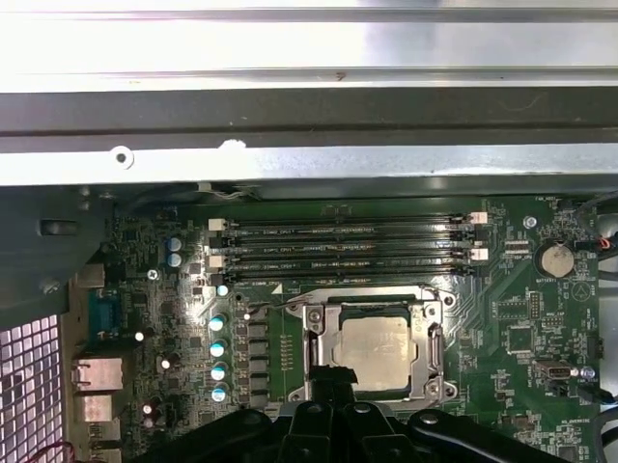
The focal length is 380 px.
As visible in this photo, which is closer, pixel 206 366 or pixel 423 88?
pixel 423 88

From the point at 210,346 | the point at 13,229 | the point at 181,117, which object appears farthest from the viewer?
the point at 210,346

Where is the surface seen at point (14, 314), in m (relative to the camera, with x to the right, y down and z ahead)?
(-0.126, 0.034, 0.161)

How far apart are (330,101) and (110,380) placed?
19.3 cm

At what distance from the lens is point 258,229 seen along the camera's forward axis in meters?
0.23

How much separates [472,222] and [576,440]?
15.8cm

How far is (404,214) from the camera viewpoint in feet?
0.76

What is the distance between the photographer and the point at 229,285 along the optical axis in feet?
0.74

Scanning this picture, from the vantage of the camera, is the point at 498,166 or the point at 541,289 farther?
the point at 541,289

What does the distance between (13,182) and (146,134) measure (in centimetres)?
2.9

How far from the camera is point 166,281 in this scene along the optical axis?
22.9 cm

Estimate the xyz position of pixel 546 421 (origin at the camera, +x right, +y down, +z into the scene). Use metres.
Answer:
(0.150, 0.117, 0.238)

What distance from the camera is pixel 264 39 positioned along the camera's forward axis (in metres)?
0.26

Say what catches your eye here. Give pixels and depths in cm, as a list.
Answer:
- cpu (377, 352): 22.5 cm
- case wall (291, 155): 8.0 cm

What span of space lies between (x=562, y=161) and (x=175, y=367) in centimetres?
22.2

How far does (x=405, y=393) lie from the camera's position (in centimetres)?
22.9

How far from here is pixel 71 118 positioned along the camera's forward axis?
0.255 ft

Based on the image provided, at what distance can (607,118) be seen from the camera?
0.269 ft
